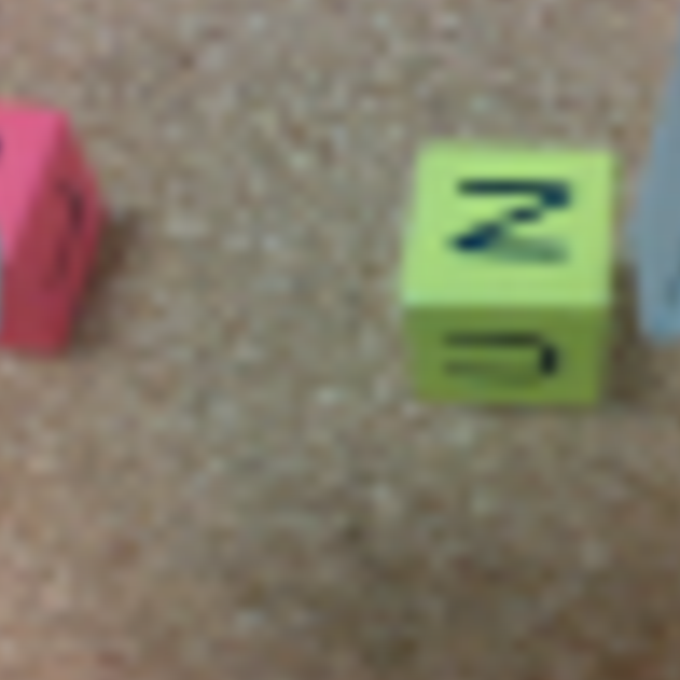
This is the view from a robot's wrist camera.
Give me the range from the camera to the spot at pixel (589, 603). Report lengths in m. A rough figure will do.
0.25m
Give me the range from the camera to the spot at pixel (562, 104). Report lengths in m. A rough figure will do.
0.31m
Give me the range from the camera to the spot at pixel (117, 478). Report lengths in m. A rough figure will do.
0.27m
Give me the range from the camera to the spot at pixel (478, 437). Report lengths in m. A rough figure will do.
0.27m
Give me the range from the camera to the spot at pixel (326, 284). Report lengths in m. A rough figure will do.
0.29m
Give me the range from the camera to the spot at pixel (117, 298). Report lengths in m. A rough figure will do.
0.29m
